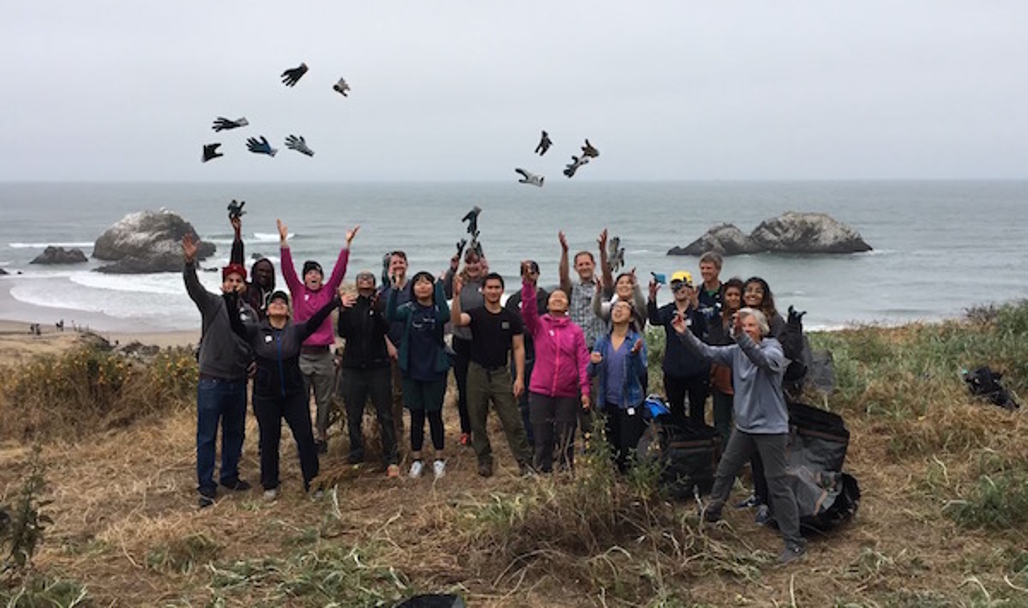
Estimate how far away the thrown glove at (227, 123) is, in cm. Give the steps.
Opposite edges: (210, 127), (247, 120)
Physical size ≈ 28.3 cm
Size in pixels = √((247 - 210)² + (127 - 120)²) = 38 px
Focal length ≈ 850 px
Depth = focal length · physical size / size in pixels = 850 · 28.3 / 38 = 633.0 cm
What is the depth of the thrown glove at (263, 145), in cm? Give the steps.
Opposite edges: (245, 144), (277, 150)
Physical size ≈ 24.6 cm
Size in pixels = √((277 - 245)² + (150 - 144)²) = 33 px
Depth = focal length · physical size / size in pixels = 850 · 24.6 / 33 = 633.6 cm
